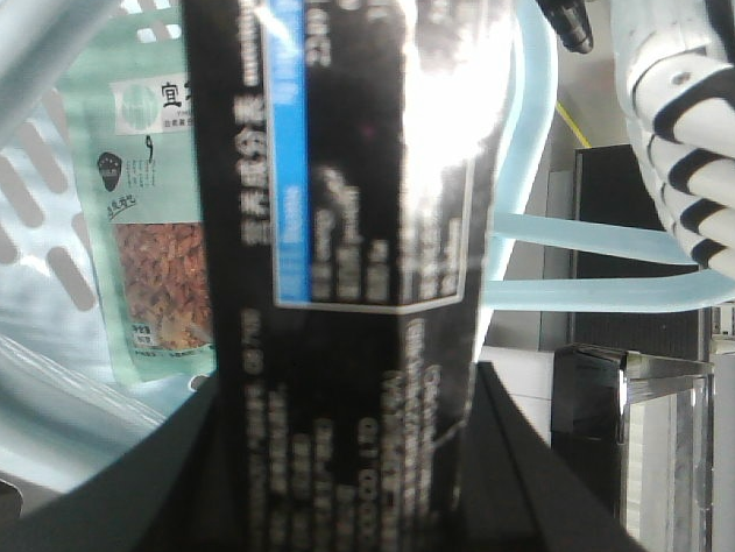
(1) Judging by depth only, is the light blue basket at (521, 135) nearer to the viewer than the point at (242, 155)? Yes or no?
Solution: No.
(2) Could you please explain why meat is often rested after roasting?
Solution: Resting lets the juices settle back through the meat so that it stays moist when sliced.
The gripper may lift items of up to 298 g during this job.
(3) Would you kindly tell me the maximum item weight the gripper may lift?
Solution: 298 g
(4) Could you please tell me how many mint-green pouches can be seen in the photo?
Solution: One pouch
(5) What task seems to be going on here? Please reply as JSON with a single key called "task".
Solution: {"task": "moving packaged goods into or out of a basket"}
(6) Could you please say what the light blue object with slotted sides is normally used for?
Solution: It is normally used for holding and carrying items.
